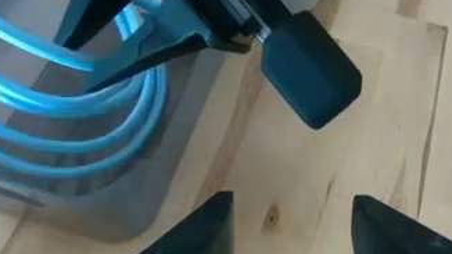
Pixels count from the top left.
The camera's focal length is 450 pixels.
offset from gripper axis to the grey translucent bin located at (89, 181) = Left 11.4 cm; down 6.8 cm.
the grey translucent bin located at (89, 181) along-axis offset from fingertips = 15.9 cm.
